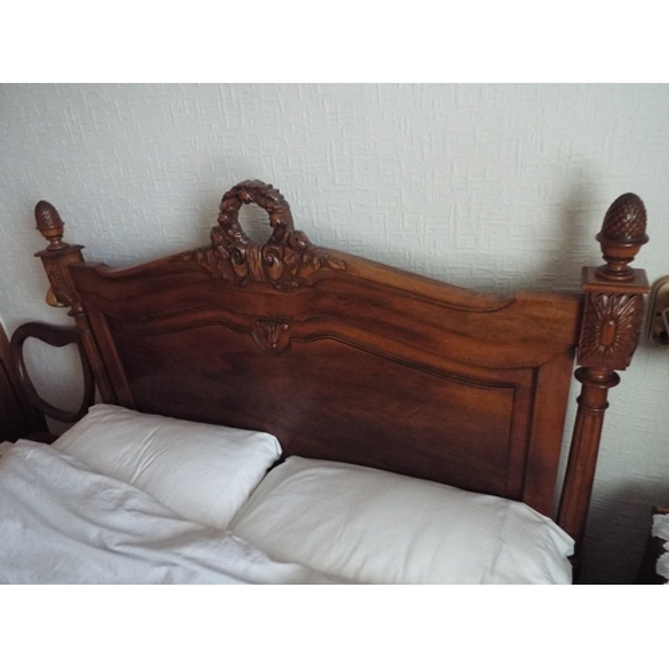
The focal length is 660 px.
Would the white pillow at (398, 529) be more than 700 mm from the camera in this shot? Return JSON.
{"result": true}
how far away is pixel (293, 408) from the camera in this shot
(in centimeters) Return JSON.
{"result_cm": 160.9}
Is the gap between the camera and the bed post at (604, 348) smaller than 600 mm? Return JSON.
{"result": false}
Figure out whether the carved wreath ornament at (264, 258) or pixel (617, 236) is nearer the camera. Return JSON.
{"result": "pixel (617, 236)"}
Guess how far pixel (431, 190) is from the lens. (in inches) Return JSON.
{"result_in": 54.8}
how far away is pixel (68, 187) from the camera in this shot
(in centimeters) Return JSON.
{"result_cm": 178.7}
